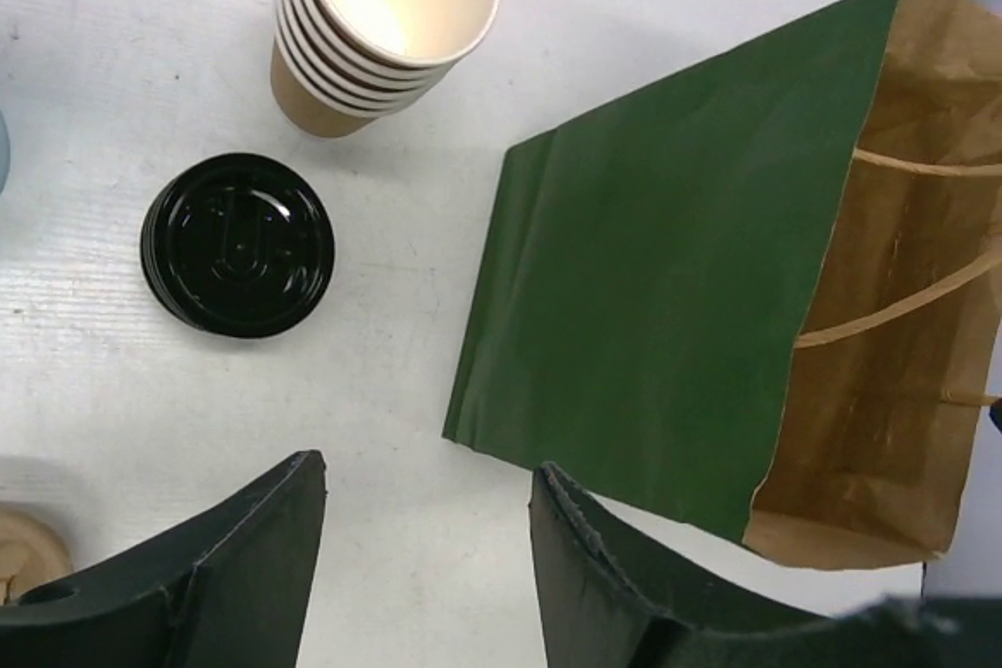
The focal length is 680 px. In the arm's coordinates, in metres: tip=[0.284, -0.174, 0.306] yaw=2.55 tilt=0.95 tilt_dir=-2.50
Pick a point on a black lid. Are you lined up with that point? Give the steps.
Black lid: pixel (238, 255)
Spot straight below the gripper: (240, 415)
Offset right in the image ≈ -0.012 m
Offset up in the image ≈ 0.084 m
Image right, in the arm's axes = (cos(yaw), sin(yaw)) = (cos(2.55), sin(2.55)) = (-0.830, 0.558)
Image up, in the arm's axes = (-sin(yaw), cos(yaw)) = (-0.558, -0.830)
Move = offset right × image right + offset up × image up = -0.012 × (-0.830, 0.558) + 0.084 × (-0.558, -0.830) = (-0.037, -0.076) m
New position = tip + move = (0.284, -0.174) + (-0.037, -0.076) = (0.247, -0.250) m
Length of the move = √((-0.037)² + (-0.076)²) = 0.085 m
Lined up (within 0.02 m)? 0.085 ≥ 0.02, so no
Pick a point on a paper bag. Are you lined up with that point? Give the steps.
Paper bag: pixel (792, 188)
Spot straight below the gripper: (240, 415)
Offset right in the image ≈ 0.156 m
Offset up in the image ≈ 0.092 m
Image right, in the arm's axes = (cos(yaw), sin(yaw)) = (cos(2.55), sin(2.55)) = (-0.830, 0.558)
Image up, in the arm's axes = (-sin(yaw), cos(yaw)) = (-0.558, -0.830)
Move = offset right × image right + offset up × image up = 0.156 × (-0.830, 0.558) + 0.092 × (-0.558, -0.830) = (-0.181, 0.011) m
New position = tip + move = (0.284, -0.174) + (-0.181, 0.011) = (0.103, -0.163) m
Length of the move = √((-0.181)² + 0.011²) = 0.181 m
Lined up (within 0.02 m)? 0.181 ≥ 0.02, so no
